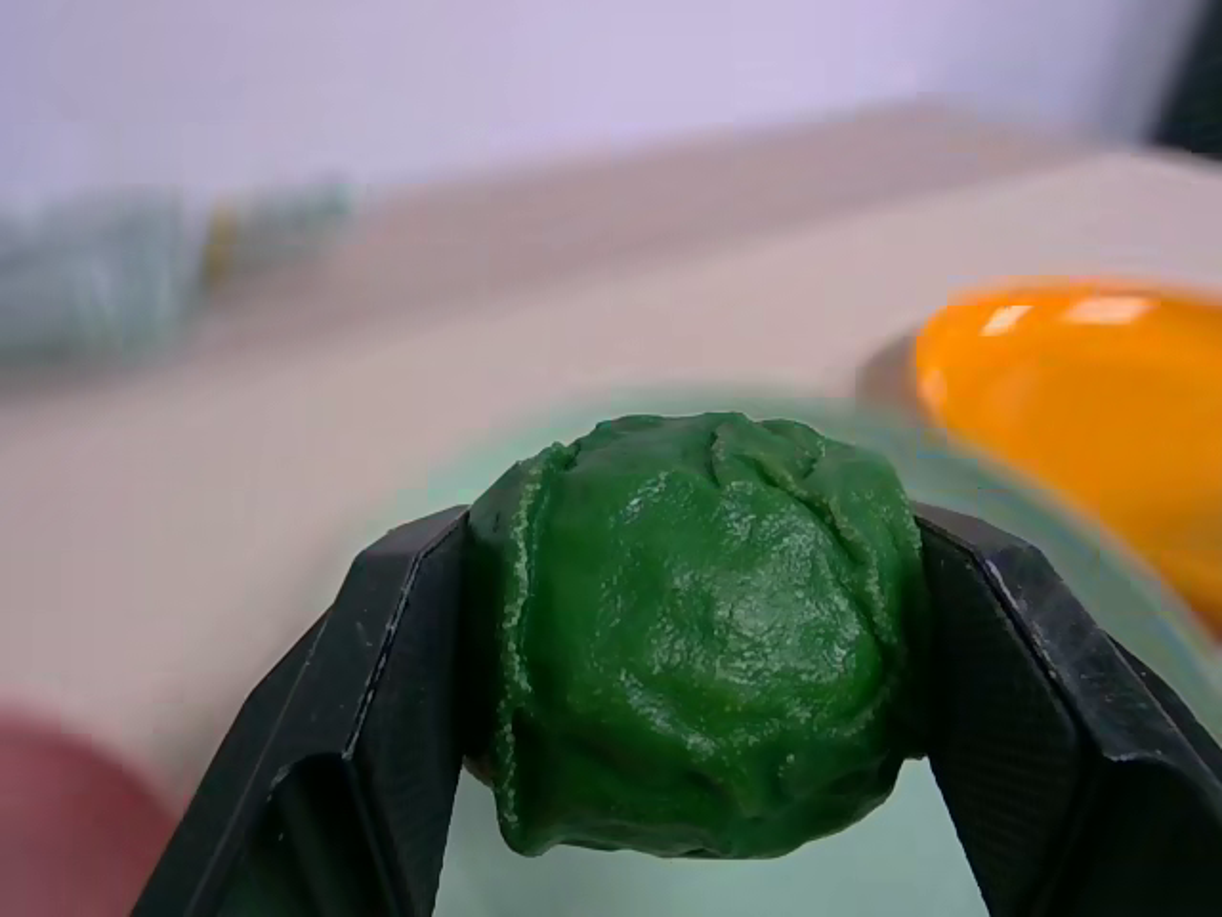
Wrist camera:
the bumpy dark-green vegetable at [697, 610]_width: 51 millimetres.
